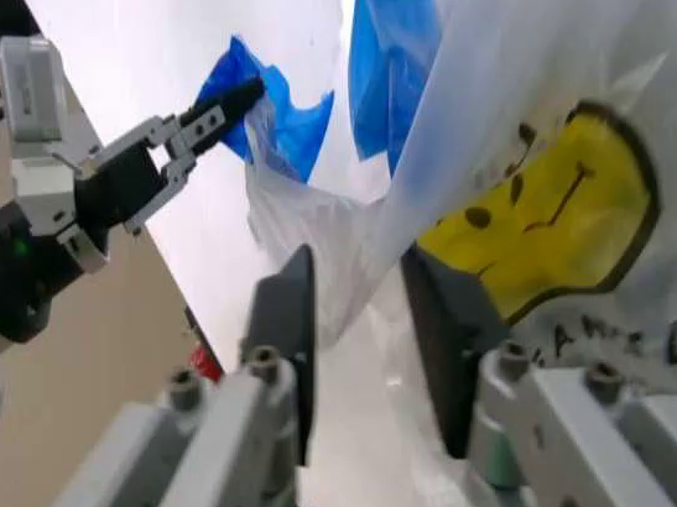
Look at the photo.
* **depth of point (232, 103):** 27.1 centimetres
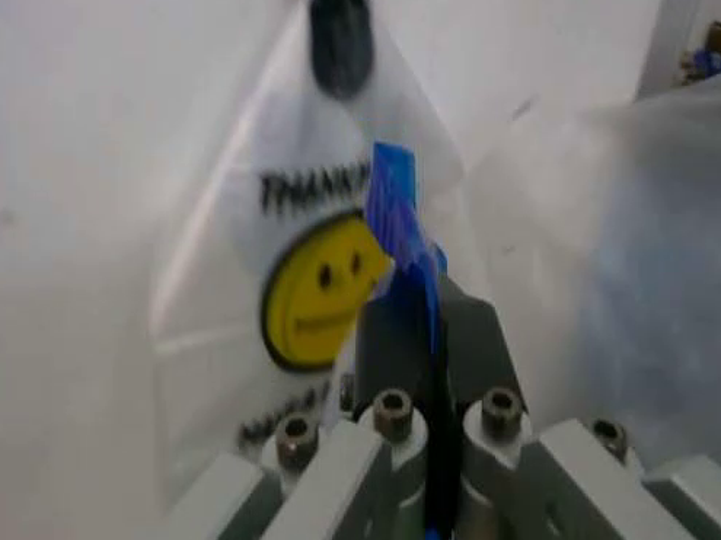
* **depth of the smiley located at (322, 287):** 41.9 centimetres
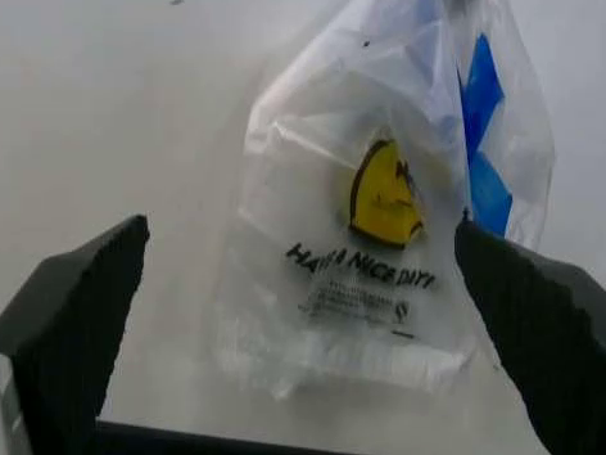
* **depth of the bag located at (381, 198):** 42.2 centimetres
